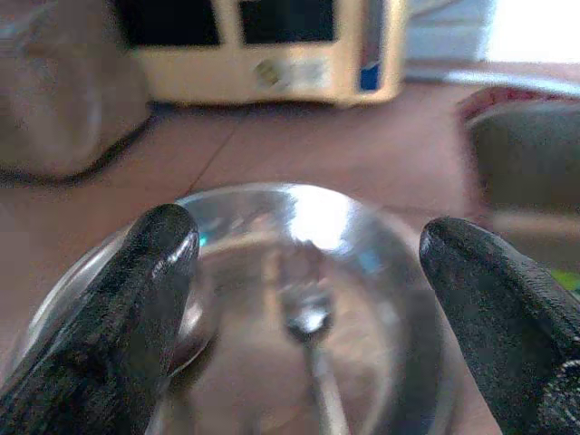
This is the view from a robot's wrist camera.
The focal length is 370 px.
Input: Compare pixel x=380, y=113 with the spoon at x=313, y=331: which one is closer to the camera?
(A) pixel x=380, y=113
(B) the spoon at x=313, y=331
Output: (B)
Input: How distant is the spoon at x=313, y=331 from pixel x=105, y=390?
(A) 22.8 cm
(B) 12.0 cm
(C) 43.3 cm
Output: (B)
Input: Estimate depth: pixel x=504, y=24.
(A) 160.7 cm
(B) 36.6 cm
(C) 76.7 cm
Output: (B)
Input: Estimate the distance between the camera and pixel x=374, y=346.
(A) 16.0 cm
(B) 8.9 cm
Output: (A)
